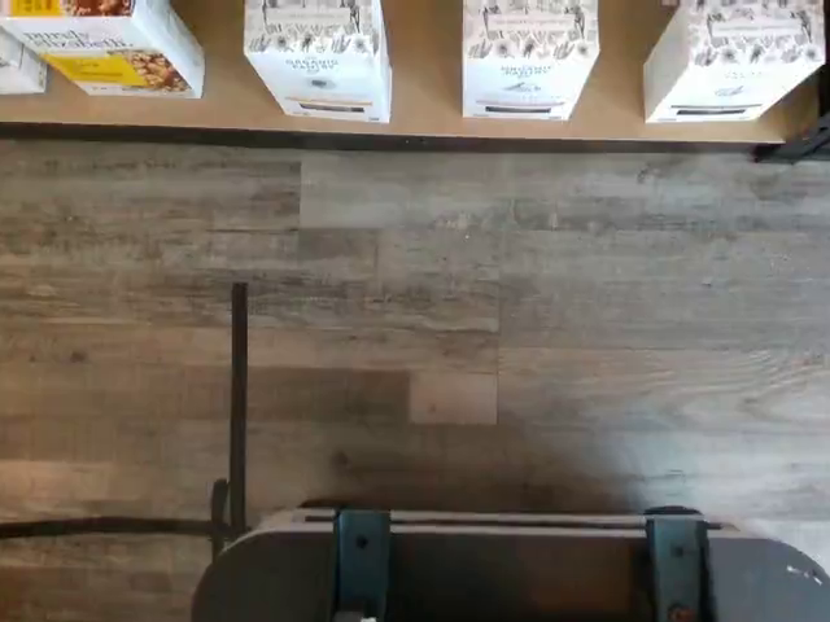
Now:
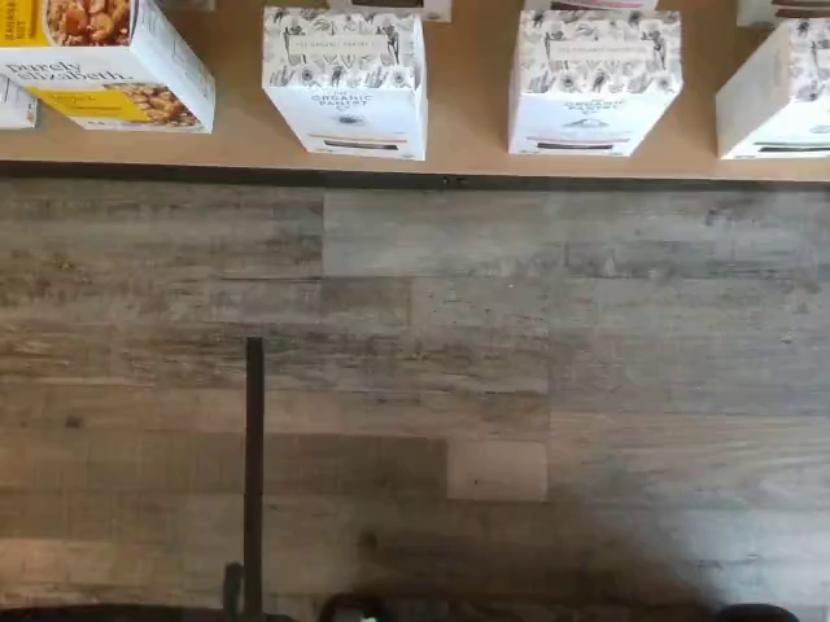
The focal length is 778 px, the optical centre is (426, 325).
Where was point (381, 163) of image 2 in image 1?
[351, 126]
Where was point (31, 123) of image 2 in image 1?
[42, 89]
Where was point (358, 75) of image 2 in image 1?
[325, 42]
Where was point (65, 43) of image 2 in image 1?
[76, 14]
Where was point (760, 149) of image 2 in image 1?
[677, 112]
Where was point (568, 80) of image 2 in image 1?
[503, 47]
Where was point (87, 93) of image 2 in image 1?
[92, 59]
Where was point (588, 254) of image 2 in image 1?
[534, 209]
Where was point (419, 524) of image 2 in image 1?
[384, 445]
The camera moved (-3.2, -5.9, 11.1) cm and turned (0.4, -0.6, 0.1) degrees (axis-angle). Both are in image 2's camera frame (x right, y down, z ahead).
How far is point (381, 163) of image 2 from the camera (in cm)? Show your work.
Match in image 1: (351, 126)
Lens distortion: small
With the camera's turn undone = (351, 126) rotated by (-0.4, 0.6, -0.1) degrees = (359, 132)
Shift in y = 132 - 163 = -31 px
Pixels from centre = 132 - 325 = -193 px
Depth = (focal length × move down - pixels from centre × move ahead) / shift = (778 × (-5.9) - (-193) × 11.1) / (-31) = (-4590.2 - (-2142.3)) / (-31) = -2447.9 / (-31) = 79.0 cm
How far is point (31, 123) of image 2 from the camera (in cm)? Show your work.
Match in image 1: (42, 89)
Lens distortion: small
With the camera's turn undone = (42, 89) rotated by (-0.4, 0.6, -0.1) degrees = (52, 97)
Shift in y = 97 - 123 = -26 px
Pixels from centre = 97 - 325 = -228 px
Depth = (focal length × move down - pixels from centre × move ahead) / shift = (778 × (-5.9) - (-228) × 11.1) / (-26) = (-4590.2 - (-2530.8)) / (-26) = -2059.4 / (-26) = 79.2 cm
